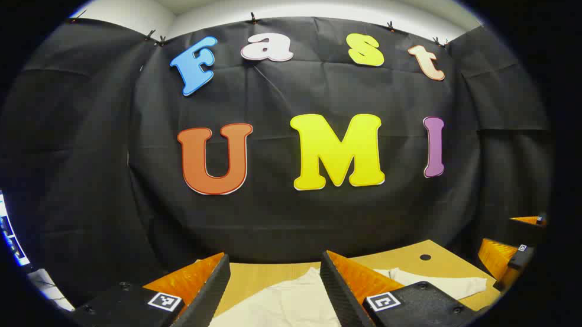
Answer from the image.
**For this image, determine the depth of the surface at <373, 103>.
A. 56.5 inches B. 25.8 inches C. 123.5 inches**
B

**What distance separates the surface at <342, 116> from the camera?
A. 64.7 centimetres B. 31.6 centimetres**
A

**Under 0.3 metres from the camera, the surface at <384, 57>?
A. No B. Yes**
A

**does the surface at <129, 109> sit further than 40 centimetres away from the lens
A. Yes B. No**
A

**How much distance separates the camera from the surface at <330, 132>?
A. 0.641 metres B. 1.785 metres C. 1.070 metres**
A

